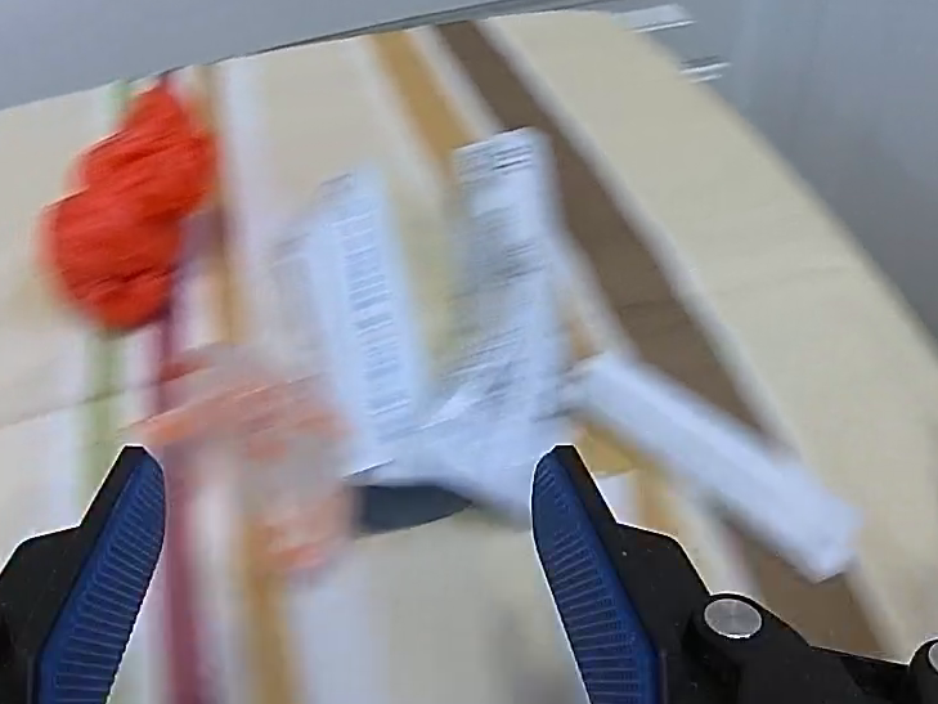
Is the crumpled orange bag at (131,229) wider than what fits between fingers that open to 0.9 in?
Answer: yes
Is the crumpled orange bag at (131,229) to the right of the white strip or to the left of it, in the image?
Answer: left
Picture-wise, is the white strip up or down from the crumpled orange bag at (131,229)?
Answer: down
